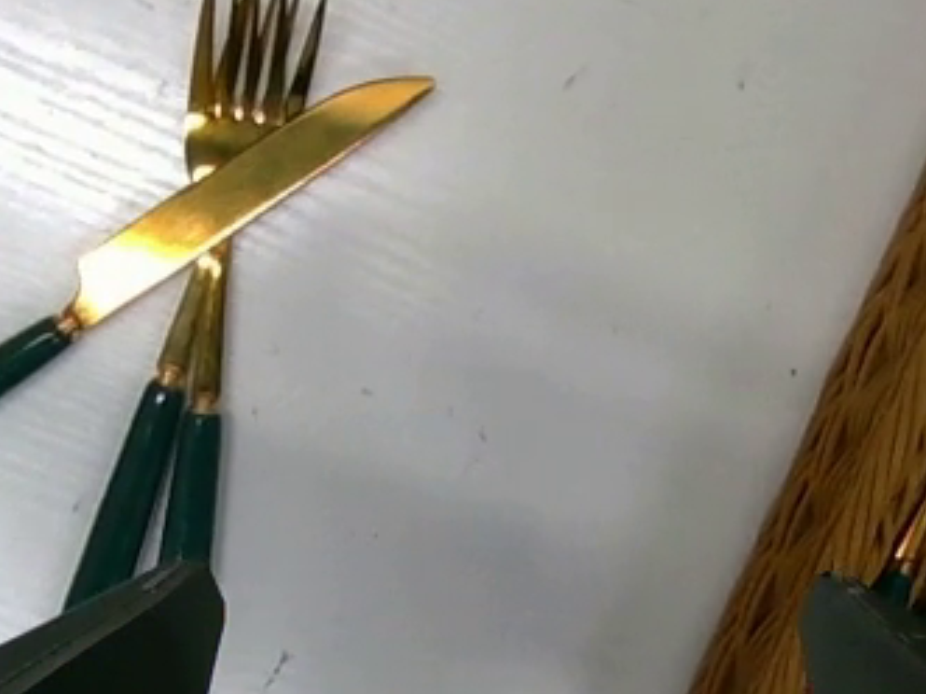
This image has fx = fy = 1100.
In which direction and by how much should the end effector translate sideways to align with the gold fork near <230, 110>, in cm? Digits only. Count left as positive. 7.7
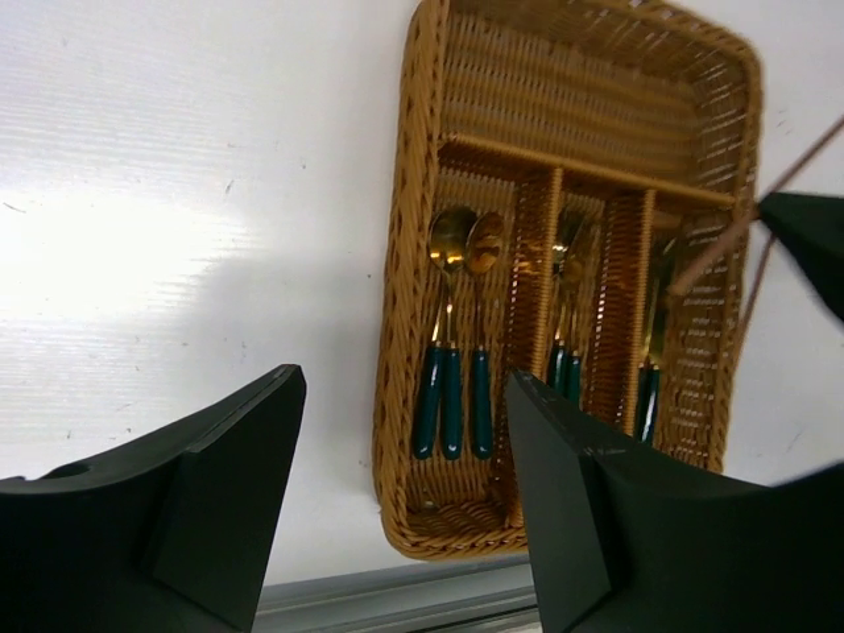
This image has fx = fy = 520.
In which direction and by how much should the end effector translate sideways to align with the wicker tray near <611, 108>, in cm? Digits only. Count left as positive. -15.9
